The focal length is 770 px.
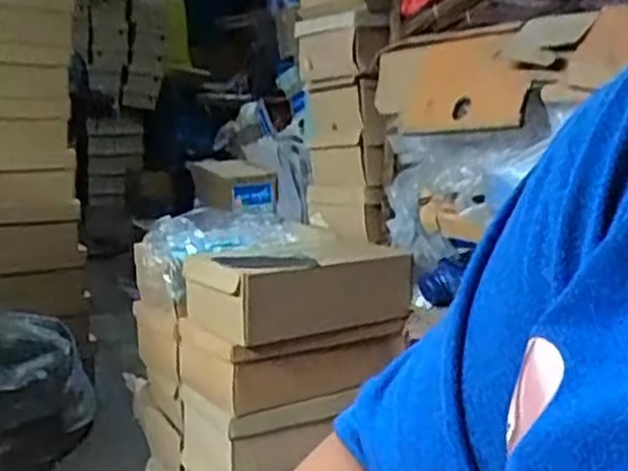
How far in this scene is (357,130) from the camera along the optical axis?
1312mm

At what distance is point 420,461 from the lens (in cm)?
28.3

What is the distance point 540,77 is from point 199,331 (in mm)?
567

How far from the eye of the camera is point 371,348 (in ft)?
3.88

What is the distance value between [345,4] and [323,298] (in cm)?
49.0

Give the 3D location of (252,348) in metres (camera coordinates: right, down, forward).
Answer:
(-0.085, 0.155, 1.047)

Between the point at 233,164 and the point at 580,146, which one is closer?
the point at 580,146

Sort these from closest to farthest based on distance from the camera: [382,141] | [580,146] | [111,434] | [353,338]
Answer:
[580,146] < [353,338] < [382,141] < [111,434]

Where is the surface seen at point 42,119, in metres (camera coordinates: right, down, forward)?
(-0.637, -0.272, 1.785)

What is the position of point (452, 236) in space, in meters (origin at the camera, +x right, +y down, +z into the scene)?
(0.217, 0.001, 1.199)

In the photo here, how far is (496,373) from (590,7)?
2.798 feet

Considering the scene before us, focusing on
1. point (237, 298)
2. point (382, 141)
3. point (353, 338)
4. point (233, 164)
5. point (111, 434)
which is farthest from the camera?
point (233, 164)

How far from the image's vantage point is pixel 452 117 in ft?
3.33

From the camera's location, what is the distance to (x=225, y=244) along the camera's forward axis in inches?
46.76

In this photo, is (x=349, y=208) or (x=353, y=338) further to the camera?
(x=349, y=208)

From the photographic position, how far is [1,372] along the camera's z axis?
148.6 cm

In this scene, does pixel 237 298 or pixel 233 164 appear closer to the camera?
pixel 237 298

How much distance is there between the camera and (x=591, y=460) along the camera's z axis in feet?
0.59

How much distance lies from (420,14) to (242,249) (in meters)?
0.47

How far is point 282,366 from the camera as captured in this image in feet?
3.56

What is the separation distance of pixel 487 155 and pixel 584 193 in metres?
0.82

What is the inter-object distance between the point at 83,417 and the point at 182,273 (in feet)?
2.05

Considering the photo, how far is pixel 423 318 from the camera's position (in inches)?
45.97
